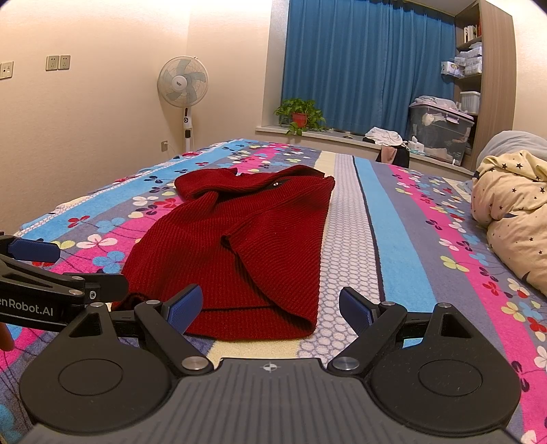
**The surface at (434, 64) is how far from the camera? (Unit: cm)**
183.2 cm

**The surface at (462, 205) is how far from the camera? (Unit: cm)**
91.7 cm

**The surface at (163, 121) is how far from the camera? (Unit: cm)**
192.4 cm

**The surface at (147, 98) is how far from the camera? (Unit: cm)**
166.8 cm

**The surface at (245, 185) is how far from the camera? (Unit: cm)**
63.0 cm

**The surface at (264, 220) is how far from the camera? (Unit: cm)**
45.8 cm

